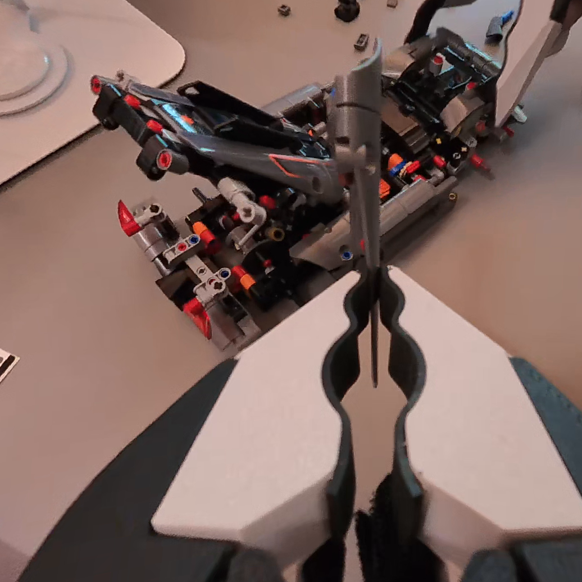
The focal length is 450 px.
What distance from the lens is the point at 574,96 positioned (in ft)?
1.114

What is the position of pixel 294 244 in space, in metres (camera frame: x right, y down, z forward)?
(0.005, -0.026, 0.262)

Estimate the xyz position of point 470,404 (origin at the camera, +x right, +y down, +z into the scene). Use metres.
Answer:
(0.033, 0.021, 0.077)

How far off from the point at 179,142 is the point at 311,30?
255 mm

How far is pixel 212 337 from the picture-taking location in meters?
0.271

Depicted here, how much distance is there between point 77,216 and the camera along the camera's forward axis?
34.3cm

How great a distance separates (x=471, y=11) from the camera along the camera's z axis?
0.394 m

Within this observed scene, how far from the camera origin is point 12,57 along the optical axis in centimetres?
40.1

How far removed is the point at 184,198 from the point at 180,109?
115 mm

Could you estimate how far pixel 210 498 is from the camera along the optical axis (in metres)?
0.069

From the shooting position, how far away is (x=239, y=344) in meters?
0.276

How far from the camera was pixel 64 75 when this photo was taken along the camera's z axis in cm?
39.3

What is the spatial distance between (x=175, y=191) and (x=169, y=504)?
0.297 meters

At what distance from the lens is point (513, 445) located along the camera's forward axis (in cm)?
6.8

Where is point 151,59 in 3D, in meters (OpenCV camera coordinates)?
(-0.103, -0.182, 0.399)
